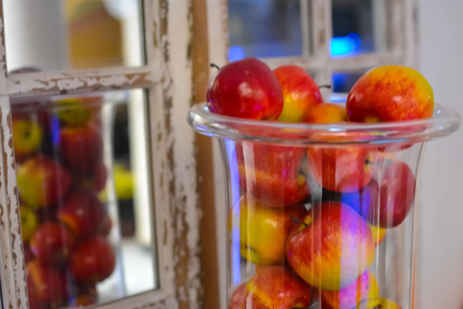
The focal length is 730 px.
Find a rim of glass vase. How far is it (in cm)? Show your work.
Pixel: (324, 132)
Edges: (189, 123), (457, 129)
Size in pixels = √((457 − 189)² + (129 − 123)²) = 268 px
Physical size ≈ 22.7 cm
Depth = focal length × physical size / size in pixels = 730 × 22.7 / 268 = 61.8 cm
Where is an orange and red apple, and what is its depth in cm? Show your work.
Pixel: (331, 246)
Edges: (297, 274), (362, 219)
Size in pixels = √((362 − 297)² + (274 − 219)²) = 85 px
Physical size ≈ 7.5 cm
Depth = focal length × physical size / size in pixels = 730 × 7.5 / 85 = 64.4 cm
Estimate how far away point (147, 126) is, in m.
0.895
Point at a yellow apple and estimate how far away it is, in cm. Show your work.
Pixel: (262, 229)
Edges: (229, 230), (303, 217)
Size in pixels = √((303 − 229)² + (230 − 217)²) = 75 px
Physical size ≈ 6.8 cm
Depth = focal length × physical size / size in pixels = 730 × 6.8 / 75 = 66.2 cm
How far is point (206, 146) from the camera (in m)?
0.886
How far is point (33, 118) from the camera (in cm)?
82.0
